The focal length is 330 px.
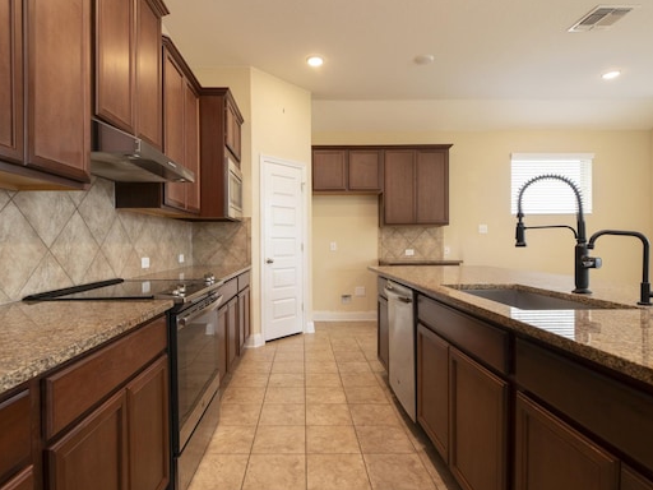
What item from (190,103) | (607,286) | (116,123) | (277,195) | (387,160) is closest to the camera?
(116,123)

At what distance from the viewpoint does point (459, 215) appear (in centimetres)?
516

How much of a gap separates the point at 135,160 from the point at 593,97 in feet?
18.8

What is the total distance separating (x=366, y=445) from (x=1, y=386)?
5.83 feet

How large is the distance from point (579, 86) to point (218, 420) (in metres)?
5.37

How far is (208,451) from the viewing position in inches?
70.4

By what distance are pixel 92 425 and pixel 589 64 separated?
5.17 m

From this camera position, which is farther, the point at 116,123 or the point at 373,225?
the point at 373,225

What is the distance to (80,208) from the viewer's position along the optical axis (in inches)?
68.6

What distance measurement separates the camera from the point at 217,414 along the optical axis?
2.00 metres

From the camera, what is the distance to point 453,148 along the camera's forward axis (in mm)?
5157

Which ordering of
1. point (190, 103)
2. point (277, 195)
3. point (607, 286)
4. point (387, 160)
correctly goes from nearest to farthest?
1. point (607, 286)
2. point (190, 103)
3. point (277, 195)
4. point (387, 160)

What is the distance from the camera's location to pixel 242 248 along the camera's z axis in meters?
3.52

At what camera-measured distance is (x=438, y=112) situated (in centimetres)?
482

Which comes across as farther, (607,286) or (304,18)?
(304,18)

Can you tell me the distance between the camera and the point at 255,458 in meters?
1.74

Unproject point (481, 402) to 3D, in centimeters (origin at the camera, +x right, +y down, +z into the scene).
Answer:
(56, 57, 125)

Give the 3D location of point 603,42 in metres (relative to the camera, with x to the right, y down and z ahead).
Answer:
(2.66, -1.95, 3.38)

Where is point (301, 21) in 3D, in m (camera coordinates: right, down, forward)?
(-0.23, -1.92, 2.83)

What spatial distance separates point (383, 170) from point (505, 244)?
224 cm

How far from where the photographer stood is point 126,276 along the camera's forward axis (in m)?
2.19

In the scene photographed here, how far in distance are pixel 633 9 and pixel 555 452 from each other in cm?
372
